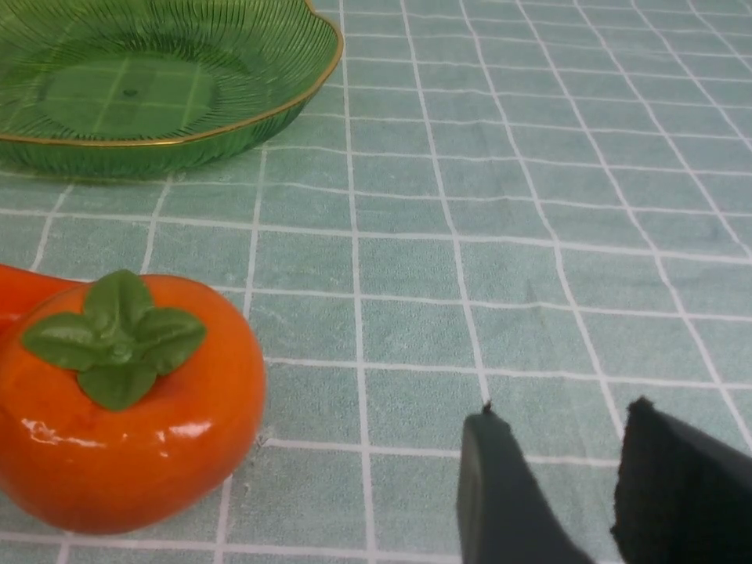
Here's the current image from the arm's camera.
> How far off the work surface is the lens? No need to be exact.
Approximately 22 cm.
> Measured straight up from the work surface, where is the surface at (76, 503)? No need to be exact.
Approximately 4 cm.
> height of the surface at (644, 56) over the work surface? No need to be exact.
Approximately 0 cm.
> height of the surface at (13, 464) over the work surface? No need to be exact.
Approximately 5 cm.
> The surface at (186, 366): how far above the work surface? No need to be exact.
Approximately 5 cm.
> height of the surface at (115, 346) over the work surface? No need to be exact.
Approximately 6 cm.
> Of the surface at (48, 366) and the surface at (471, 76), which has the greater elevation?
The surface at (48, 366).
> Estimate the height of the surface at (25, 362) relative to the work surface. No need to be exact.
Approximately 6 cm.
